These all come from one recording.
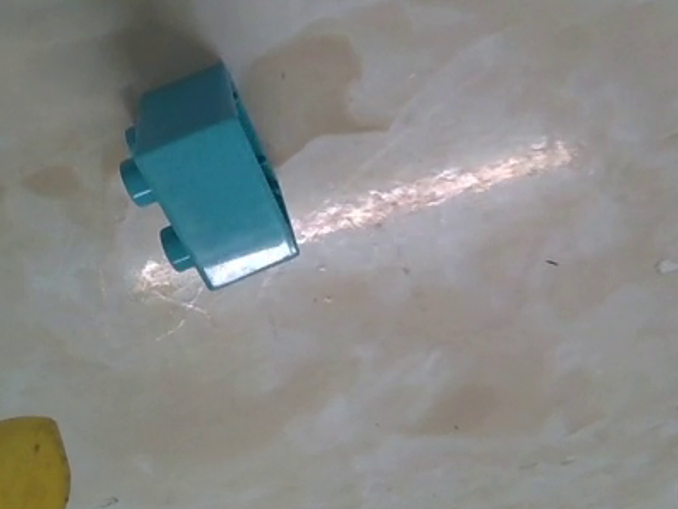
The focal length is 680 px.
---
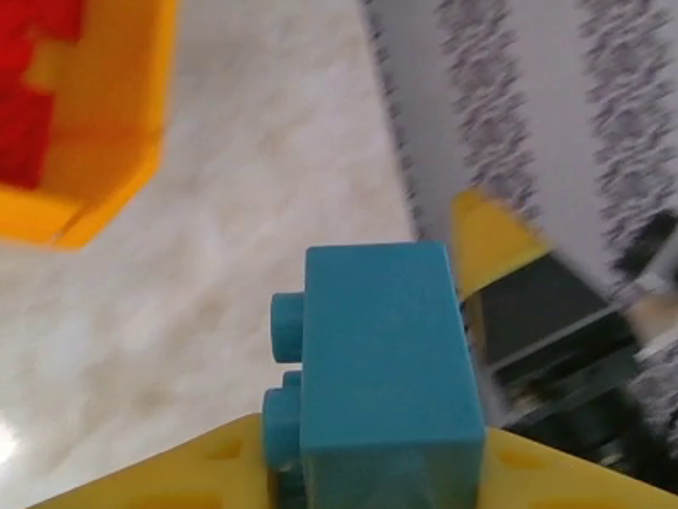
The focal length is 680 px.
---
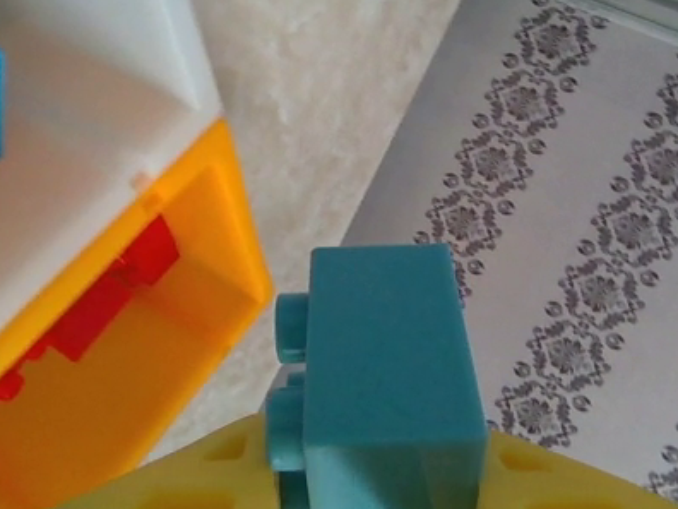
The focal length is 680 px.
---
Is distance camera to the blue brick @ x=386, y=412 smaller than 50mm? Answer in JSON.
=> {"result": false}
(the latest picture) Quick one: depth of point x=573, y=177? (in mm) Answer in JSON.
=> {"result_mm": 568}
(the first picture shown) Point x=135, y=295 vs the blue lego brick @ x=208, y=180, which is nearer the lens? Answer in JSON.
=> {"result": "blue lego brick @ x=208, y=180"}
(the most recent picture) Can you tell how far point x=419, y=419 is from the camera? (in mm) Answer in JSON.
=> {"result_mm": 74}
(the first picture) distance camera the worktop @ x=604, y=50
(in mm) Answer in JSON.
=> {"result_mm": 157}
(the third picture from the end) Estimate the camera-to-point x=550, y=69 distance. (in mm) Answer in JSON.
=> {"result_mm": 157}
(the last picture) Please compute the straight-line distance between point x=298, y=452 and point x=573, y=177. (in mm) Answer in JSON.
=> {"result_mm": 540}
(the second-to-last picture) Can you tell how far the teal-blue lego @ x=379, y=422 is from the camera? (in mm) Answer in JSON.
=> {"result_mm": 74}
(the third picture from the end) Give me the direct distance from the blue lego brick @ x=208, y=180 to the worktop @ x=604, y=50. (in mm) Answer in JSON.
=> {"result_mm": 102}
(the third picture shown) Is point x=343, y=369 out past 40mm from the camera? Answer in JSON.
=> {"result": true}
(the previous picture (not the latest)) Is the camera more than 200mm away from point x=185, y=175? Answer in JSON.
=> {"result": true}
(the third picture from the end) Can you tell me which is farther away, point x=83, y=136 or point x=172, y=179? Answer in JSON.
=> {"result": "point x=83, y=136"}
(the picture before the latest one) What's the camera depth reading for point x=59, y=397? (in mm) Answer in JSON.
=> {"result_mm": 366}
